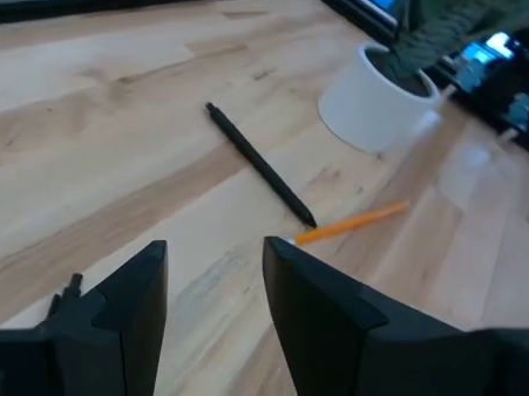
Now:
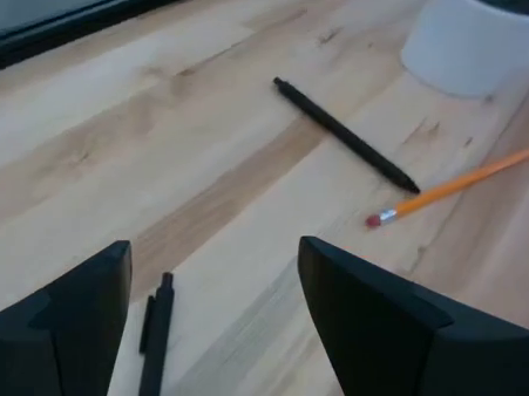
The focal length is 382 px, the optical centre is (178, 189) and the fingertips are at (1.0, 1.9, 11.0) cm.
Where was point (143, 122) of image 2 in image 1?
[76, 121]
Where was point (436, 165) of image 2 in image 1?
[333, 206]
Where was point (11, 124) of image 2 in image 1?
out of view
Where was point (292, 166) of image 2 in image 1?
[212, 187]
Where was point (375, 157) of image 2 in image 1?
[285, 191]
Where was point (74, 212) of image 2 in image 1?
out of view
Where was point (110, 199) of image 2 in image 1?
[31, 192]
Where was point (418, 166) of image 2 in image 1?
[318, 205]
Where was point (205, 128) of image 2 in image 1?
[137, 137]
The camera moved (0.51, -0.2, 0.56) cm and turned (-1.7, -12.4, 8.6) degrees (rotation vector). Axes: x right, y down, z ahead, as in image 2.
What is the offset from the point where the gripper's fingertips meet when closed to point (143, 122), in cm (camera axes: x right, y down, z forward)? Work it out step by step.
Match in image 1: (76, 121)
Lens distortion: small
Corrected for the turn = (76, 121) rotated by (1.7, 12.4, -8.6) degrees = (151, 121)
Shift in x = 151 - 143 = 8 px, too small to triangulate
Depth by eye ~ 29.4 cm
Right of the camera = (x - centre x) * depth / focal length = (143 - 178) * 29.4 / 382 = -2.7 cm
Down from the camera = (y - centre y) * depth / focal length = (122 - 189) * 29.4 / 382 = -5.2 cm
Offset = (right, down, depth) - fingertips = (-2.7, -5.2, 29.4) - (1.0, 1.9, 11.0) = (-3.7, -7.1, 18.4) cm
Between the fingers? no
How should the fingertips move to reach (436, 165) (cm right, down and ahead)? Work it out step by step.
Match in image 1: (333, 206)
Lens distortion: small
Corrected for the turn = (333, 206) rotated by (1.7, 12.4, -8.6) degrees = (440, 163)
Shift in x = 440 - 436 = 4 px, too small to triangulate
Depth by eye ~ 29.4 cm
Right of the camera ~ 20.1 cm
Down from the camera ~ -1.8 cm
Offset = (right, down, depth) - fingertips = (20.1, -1.8, 29.4) - (1.0, 1.9, 11.0) = (19.1, -3.7, 18.4) cm
Between the fingers? no
